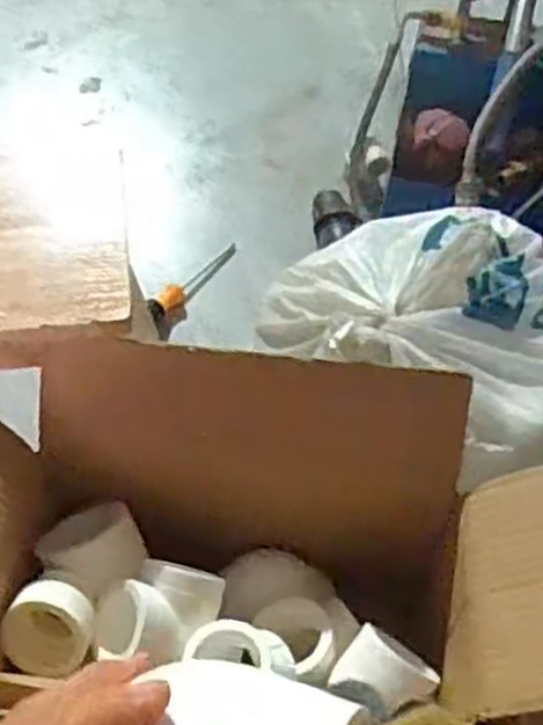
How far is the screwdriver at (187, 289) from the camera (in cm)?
99.1
